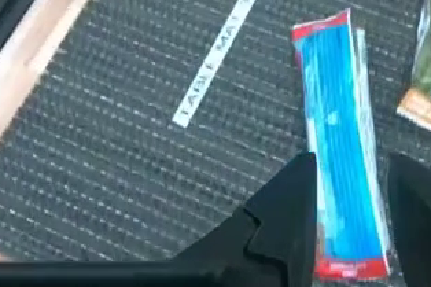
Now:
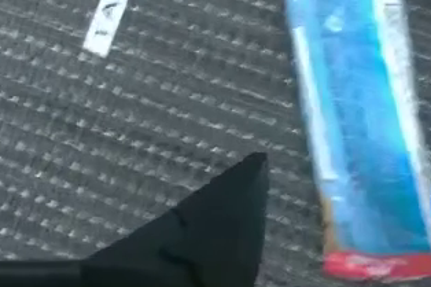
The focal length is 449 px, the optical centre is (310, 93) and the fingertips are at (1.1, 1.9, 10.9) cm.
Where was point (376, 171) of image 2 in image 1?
[351, 206]
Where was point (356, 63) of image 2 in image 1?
[343, 143]
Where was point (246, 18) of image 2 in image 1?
[276, 112]
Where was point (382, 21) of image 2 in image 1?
[360, 120]
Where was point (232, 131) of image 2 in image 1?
[262, 181]
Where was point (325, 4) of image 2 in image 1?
[327, 107]
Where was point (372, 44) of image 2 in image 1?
[354, 133]
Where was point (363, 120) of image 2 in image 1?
[345, 176]
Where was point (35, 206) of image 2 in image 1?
[123, 220]
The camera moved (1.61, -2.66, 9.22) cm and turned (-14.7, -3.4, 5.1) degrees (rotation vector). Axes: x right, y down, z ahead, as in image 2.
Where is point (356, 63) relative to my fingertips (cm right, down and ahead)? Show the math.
In image 1: (343, 143)
Lens distortion: small
Corrected for the turn = (343, 143) rotated by (14.7, 3.4, -5.1) degrees = (369, 23)
Parallax in y = 23 - 63 = -40 px
Pixels from centre = 23 - 93 = -70 px
Depth = (focal length × move down - pixels from centre × move ahead) / parallax = (449 × (-2.66) - (-70) × 9.22) / (-40) = (-1194.34 - (-645.4)) / (-40) = -548.94 / (-40) = 13.7 cm
Right of the camera = (x - centre x) × depth / focal length = (356 - 310) × 13.7 / 449 = 1.4 cm
Down from the camera = (y - centre y) × depth / focal length = (63 - 93) × 13.7 / 449 = -0.9 cm
From the fingertips = (right, down, depth) - fingertips = (1.4, -0.9, 13.7) - (1.1, 1.9, 10.9) = (0.3, -2.8, 2.8) cm
Between the fingers? no
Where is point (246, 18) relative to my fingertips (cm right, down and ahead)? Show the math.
In image 1: (276, 112)
Lens distortion: small
Corrected for the turn = (276, 112) rotated by (14.7, 3.4, -5.1) degrees = (299, -3)
Parallax in x = 299 - 246 = 53 px
Pixels from centre = 299 - 310 = -11 px
Depth = (focal length × move right - pixels from centre × move ahead) / parallax = (449 × 1.61 - (-11) × 9.22) / 53 = (722.89 - (-101.42)) / 53 = 824.31 / 53 = 15.6 cm
Right of the camera = (x - centre x) × depth / focal length = (246 - 310) × 15.6 / 449 = -2.2 cm
Down from the camera = (y - centre y) × depth / focal length = (18 - 93) × 15.6 / 449 = -2.6 cm
From the fingertips = (right, down, depth) - fingertips = (-2.2, -2.6, 15.6) - (1.1, 1.9, 10.9) = (-3.3, -4.5, 4.7) cm
Between the fingers? no
